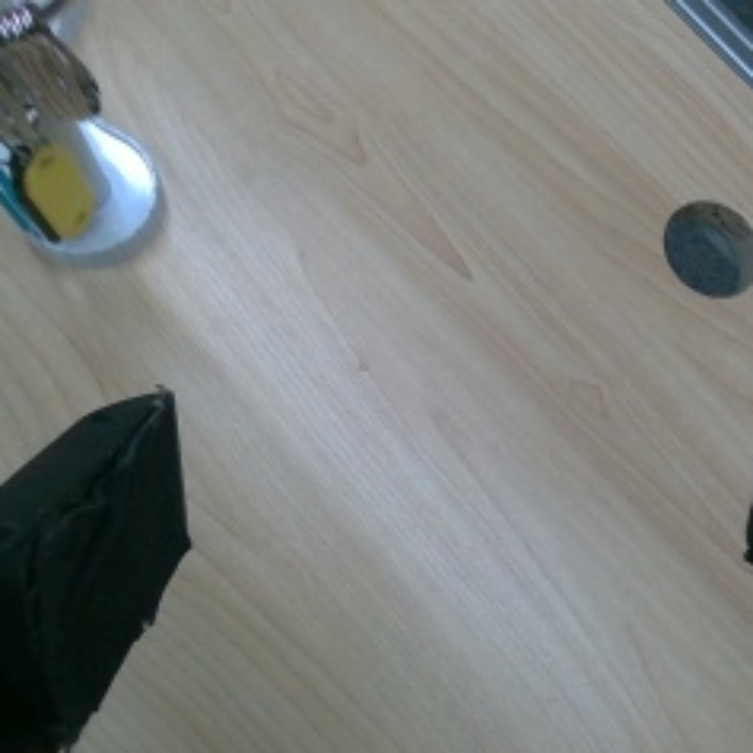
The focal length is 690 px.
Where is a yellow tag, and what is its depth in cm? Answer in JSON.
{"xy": [52, 182], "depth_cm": 23.4}
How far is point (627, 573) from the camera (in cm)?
28.6
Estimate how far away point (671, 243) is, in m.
0.329
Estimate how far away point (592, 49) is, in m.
0.347
